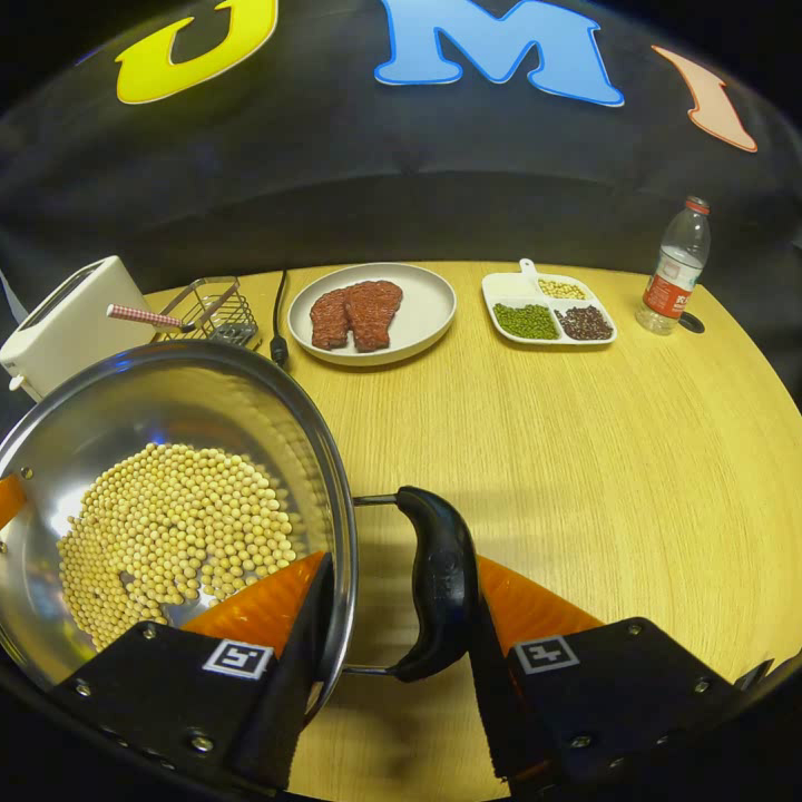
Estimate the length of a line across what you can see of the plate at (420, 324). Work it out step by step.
Real size: about 20.7 cm
Opposite edges: (288, 321), (455, 307)
Apparent size = sqrt((455 - 288)^2 + (321 - 307)^2) = 168 px
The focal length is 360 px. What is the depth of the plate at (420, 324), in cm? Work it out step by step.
Distance = focal length * real size / apparent size = 360 * 20.7 / 168 = 44.4 cm
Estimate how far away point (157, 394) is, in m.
0.199
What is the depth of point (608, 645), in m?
0.054
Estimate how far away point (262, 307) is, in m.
0.473
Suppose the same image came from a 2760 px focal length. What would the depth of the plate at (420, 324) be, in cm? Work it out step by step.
Distance = focal length * real size / apparent size = 2760 * 20.7 / 168 = 340.1 cm
